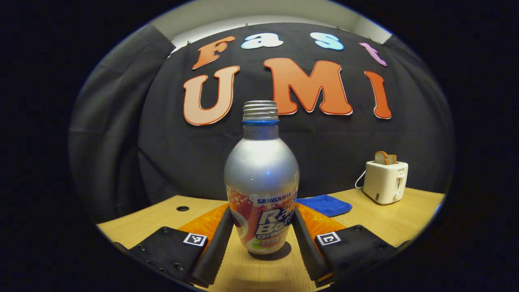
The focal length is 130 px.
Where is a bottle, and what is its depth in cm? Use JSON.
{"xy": [262, 167], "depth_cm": 8.6}
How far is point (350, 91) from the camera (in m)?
0.43
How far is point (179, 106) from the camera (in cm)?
53.6
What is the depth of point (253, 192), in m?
0.09
